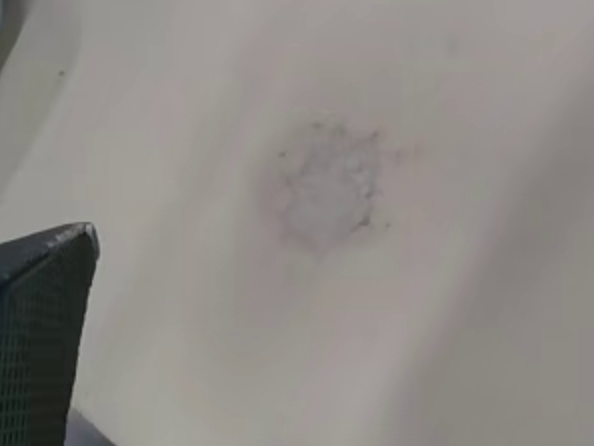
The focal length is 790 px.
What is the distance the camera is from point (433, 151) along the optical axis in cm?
14.3

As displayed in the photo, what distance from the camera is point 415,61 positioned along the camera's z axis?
144 millimetres

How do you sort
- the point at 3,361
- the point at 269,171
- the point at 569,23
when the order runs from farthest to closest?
1. the point at 269,171
2. the point at 569,23
3. the point at 3,361

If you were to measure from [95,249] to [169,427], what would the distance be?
0.069 metres

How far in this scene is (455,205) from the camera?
0.464 ft

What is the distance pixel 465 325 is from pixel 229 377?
0.048 m

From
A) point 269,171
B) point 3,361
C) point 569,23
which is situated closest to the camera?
point 3,361

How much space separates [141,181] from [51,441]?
0.286ft

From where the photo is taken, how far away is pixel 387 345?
0.146m

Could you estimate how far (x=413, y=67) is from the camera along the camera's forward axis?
14.4 centimetres

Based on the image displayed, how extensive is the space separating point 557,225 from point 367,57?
0.152 ft

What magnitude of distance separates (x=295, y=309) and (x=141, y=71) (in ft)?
0.198

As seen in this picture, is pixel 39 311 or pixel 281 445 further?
pixel 281 445

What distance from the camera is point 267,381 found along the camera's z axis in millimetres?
155

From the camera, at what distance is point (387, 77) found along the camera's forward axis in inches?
5.76

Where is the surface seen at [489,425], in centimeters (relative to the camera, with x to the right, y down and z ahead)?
(3.3, 3.5, 13.8)

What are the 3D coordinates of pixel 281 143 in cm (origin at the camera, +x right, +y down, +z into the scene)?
(-0.3, -1.6, 15.4)

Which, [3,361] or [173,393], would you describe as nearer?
[3,361]

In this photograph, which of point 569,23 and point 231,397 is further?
point 231,397

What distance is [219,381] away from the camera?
0.159m

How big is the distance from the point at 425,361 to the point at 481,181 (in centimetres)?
3.4

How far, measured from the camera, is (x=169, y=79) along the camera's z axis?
163 millimetres

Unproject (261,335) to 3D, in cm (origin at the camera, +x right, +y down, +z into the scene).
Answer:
(-0.7, 2.2, 15.5)
